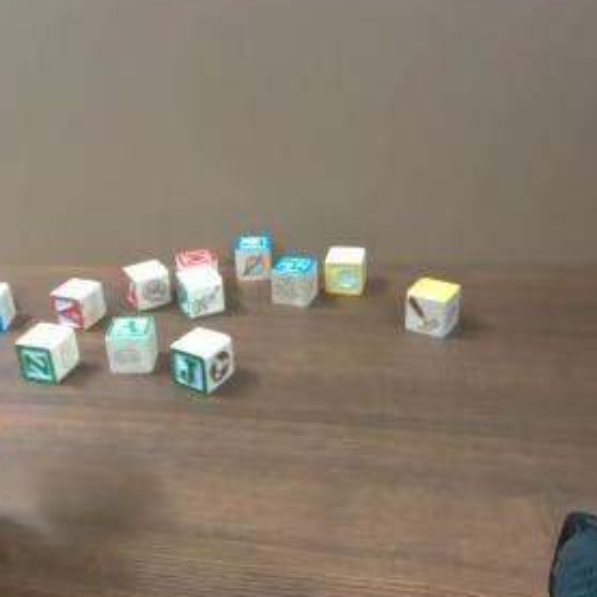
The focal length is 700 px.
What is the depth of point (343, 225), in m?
0.618
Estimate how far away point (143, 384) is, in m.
0.479
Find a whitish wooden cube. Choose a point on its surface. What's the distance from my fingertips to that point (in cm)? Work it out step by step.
Where the fingertips would meet: at (214, 545), depth ≈ 9.5 cm
Whitish wooden cube: at (201, 352), depth ≈ 45.6 cm
Forward = object depth − fingertip depth = 45.6 − 9.5 = 36.1 cm
Right of the fingertips ≈ -0.9 cm
Down from the fingertips ≈ 0.7 cm
Straight-line distance = √(forward² + right² + down²) = √(36.1² + (-0.9)² + 0.7²) = 36.1 cm
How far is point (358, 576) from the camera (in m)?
0.319
